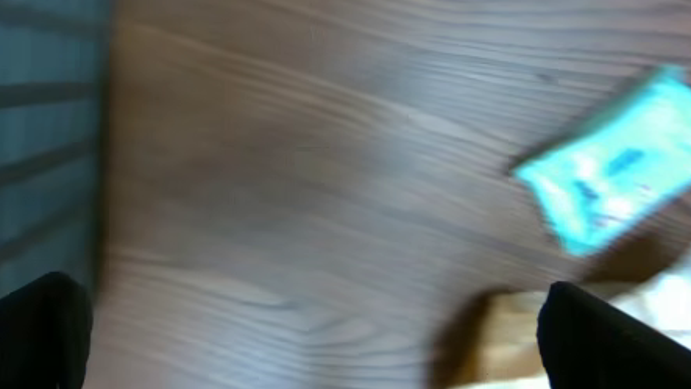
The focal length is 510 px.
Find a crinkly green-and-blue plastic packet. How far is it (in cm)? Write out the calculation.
Position in the image: (649, 146)
Endpoints: (596, 116), (657, 208)
Span in pixels = sqrt((657 - 596)^2 + (208 - 116)^2) = 110 px
True span ≈ 6.9 cm
Depth = focal length * true span / span in pixels = 510 * 6.9 / 110 = 32.0 cm
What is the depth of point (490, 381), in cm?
30.8
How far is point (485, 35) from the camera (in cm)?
35.1
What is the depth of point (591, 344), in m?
0.076
